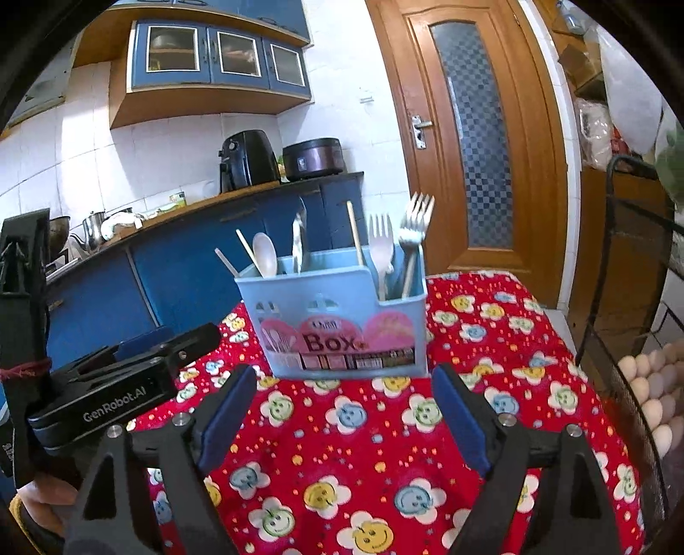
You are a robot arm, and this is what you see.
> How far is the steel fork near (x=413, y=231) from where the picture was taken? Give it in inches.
9.8 inches
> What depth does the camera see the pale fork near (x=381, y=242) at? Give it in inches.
10.4 inches
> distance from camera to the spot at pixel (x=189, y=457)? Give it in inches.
2.1 inches
